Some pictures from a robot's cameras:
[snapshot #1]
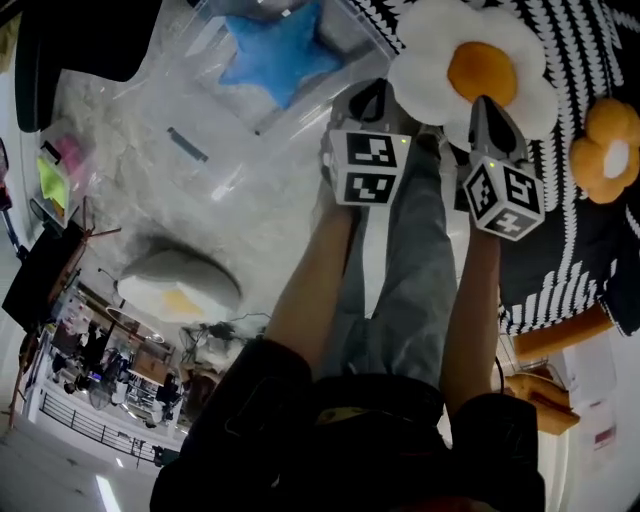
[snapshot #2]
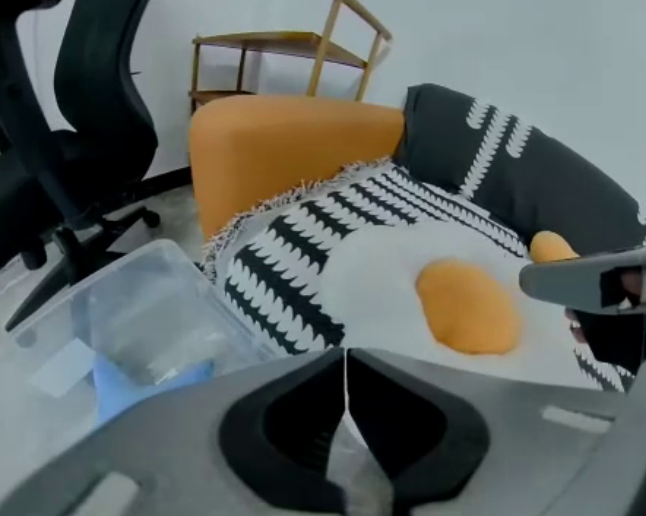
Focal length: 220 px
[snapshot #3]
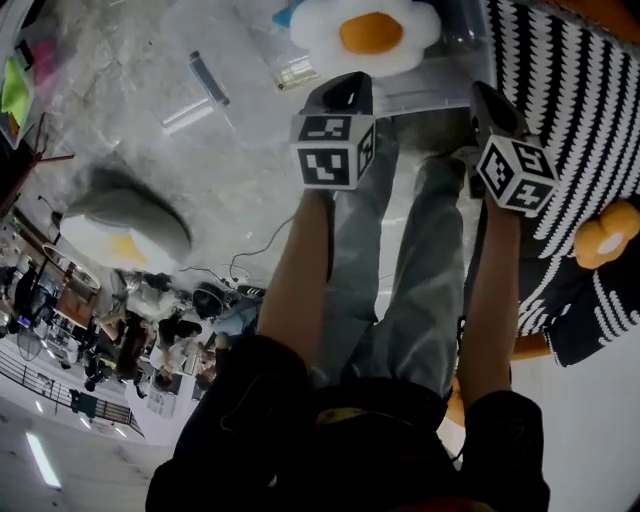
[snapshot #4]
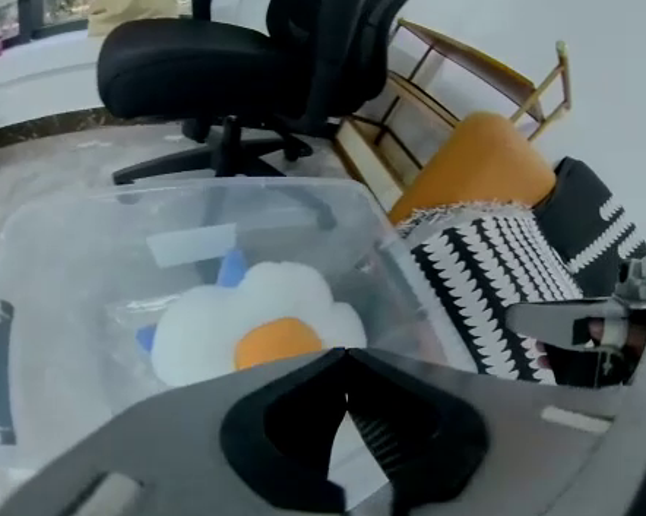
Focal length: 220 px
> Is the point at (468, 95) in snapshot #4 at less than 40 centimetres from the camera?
no
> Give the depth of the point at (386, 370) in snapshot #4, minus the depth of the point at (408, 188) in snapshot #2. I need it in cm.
-41.3 centimetres
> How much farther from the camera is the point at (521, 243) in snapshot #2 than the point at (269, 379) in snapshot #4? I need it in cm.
31.9 centimetres
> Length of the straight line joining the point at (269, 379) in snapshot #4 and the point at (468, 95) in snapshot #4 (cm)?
115.5 centimetres
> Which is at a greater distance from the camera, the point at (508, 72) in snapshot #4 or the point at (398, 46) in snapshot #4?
the point at (398, 46) in snapshot #4
